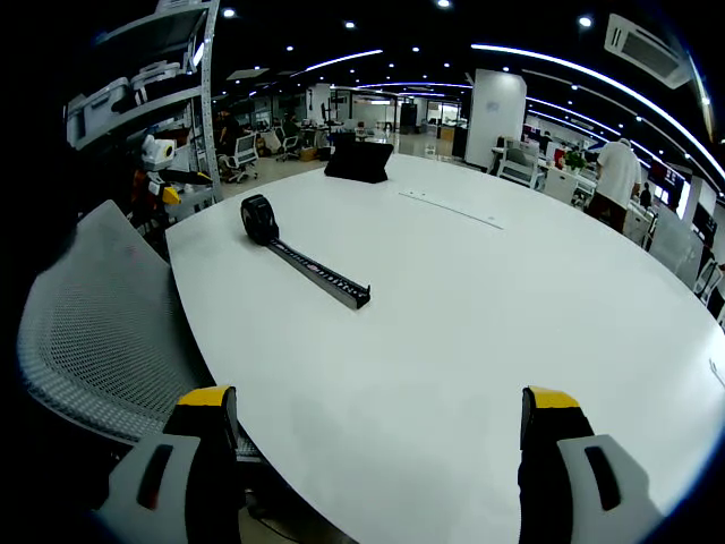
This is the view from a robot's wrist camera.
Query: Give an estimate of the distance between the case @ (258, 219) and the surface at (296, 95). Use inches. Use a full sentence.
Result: The case @ (258, 219) and the surface at (296, 95) sit about 261.5 in from each other.
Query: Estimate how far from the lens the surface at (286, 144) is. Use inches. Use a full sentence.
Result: The range from the camera to the surface at (286, 144) is 163.1 in.
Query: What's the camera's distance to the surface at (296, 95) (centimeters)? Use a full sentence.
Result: The surface at (296, 95) has a depth from the camera of 473.2 cm.
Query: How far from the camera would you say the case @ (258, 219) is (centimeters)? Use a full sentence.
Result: The z-distance from the camera to the case @ (258, 219) is 39.1 cm.
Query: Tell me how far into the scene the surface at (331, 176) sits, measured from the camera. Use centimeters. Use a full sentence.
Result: The camera is separated from the surface at (331, 176) by 77.7 cm.
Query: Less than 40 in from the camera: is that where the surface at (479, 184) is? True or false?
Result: true
